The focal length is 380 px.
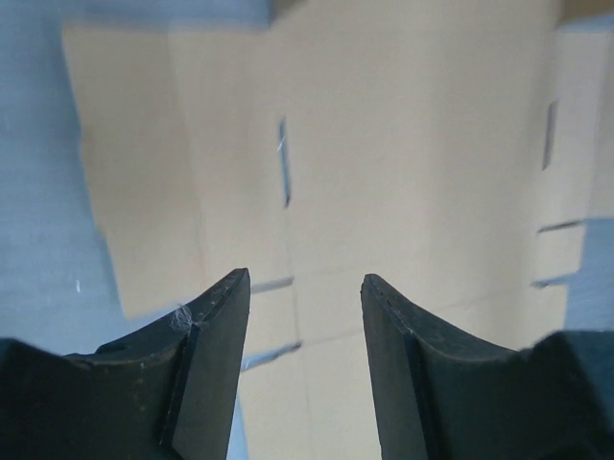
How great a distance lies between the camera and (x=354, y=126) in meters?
0.277

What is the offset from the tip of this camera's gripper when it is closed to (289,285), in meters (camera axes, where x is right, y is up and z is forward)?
(-0.012, -0.025, 0.145)

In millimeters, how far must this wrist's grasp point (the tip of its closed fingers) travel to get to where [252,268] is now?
138

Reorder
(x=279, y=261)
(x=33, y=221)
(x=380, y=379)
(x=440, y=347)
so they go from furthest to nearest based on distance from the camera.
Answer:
(x=279, y=261)
(x=33, y=221)
(x=380, y=379)
(x=440, y=347)

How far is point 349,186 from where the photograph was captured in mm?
289

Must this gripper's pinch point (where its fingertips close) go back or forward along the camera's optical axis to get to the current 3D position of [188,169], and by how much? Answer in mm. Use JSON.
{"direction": "forward", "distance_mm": 99}

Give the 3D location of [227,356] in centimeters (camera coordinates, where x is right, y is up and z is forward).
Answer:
(-2.4, -3.8, 11.2)

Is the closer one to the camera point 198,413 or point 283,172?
point 198,413

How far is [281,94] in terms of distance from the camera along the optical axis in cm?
25.4

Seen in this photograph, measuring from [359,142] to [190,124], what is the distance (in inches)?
4.78

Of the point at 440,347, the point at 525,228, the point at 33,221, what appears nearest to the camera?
the point at 440,347

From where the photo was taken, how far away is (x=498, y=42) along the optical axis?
0.976 ft

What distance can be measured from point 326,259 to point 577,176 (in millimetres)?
269

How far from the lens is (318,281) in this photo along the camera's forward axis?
302 mm

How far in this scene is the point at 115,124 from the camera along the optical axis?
228 millimetres

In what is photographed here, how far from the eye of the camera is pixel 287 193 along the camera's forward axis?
10.80 inches

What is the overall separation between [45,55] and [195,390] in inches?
8.69

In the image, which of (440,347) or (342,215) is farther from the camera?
(342,215)

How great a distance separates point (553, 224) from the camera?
1.221 feet

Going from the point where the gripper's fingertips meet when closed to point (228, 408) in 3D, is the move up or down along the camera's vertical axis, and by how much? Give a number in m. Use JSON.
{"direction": "down", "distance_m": 0.037}

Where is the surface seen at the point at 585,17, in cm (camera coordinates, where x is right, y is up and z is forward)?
(23.8, 18.3, 31.9)

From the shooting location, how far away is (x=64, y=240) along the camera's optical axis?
0.772 ft

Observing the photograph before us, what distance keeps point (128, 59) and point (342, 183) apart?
6.37 inches

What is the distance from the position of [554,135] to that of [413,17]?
0.591ft

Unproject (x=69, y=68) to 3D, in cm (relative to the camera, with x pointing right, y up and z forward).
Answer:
(-13.6, 9.4, 21.3)

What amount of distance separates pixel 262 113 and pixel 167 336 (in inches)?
7.90

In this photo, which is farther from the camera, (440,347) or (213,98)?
(213,98)
